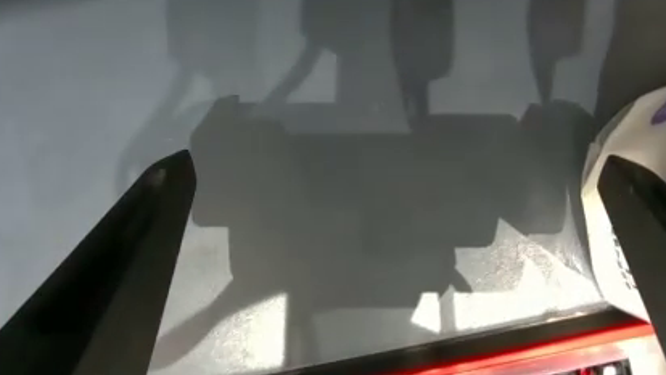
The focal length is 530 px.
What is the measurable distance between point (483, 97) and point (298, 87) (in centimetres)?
6.1

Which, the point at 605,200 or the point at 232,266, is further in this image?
the point at 232,266

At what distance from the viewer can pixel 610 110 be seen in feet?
0.567

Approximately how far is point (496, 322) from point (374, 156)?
0.070 metres

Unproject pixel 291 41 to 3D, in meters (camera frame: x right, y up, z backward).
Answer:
(-0.014, 0.048, -0.178)

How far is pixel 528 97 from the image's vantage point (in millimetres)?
174

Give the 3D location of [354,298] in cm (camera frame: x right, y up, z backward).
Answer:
(0.7, -3.8, -18.0)

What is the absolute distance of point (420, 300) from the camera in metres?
0.179

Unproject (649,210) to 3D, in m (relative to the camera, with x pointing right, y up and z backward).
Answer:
(0.066, -0.005, -0.108)

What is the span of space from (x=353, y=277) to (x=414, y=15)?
0.089 meters

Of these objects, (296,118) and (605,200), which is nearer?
(605,200)

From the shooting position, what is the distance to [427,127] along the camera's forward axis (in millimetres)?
176

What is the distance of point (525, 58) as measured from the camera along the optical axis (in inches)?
6.82

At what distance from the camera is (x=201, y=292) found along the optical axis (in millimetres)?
182

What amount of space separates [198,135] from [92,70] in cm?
4.1

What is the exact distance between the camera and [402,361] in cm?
17.9

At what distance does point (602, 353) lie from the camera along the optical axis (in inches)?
7.04

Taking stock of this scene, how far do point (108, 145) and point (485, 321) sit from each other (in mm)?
140

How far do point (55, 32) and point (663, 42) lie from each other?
0.657 feet

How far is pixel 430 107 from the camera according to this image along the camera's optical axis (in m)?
0.176

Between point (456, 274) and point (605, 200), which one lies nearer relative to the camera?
point (605, 200)
